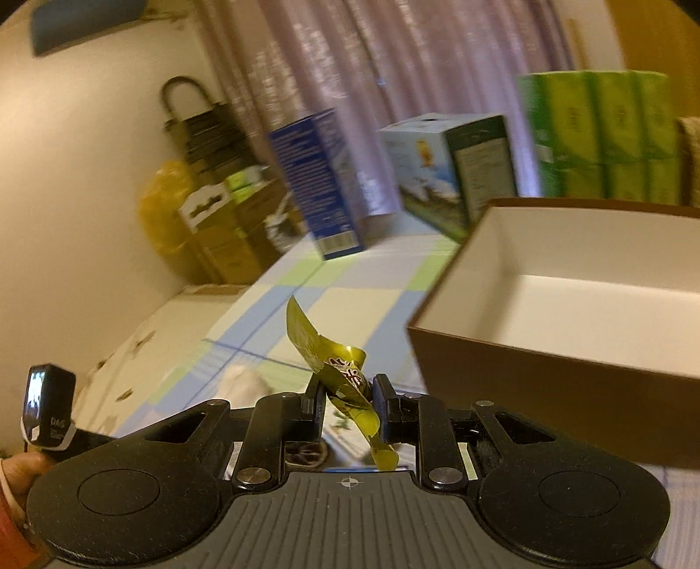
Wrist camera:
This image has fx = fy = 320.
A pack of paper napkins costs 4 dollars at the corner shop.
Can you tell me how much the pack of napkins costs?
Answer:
The pack of napkins costs 4 dollars.
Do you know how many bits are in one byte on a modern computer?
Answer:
There are eight bits in one byte.
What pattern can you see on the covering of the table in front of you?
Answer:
Blue, green and white checks
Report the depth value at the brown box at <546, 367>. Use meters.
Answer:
The brown box at <546, 367> lies at roughly 0.18 m from the camera.
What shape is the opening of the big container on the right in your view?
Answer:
The container's opening is rectangular.
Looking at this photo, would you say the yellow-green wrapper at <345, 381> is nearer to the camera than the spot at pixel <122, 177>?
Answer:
Yes.
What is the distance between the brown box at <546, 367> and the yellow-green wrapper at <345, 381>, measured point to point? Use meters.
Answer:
The straight-line distance between the brown box at <546, 367> and the yellow-green wrapper at <345, 381> is 0.14 m.
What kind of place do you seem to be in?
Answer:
An indoor room with curtains
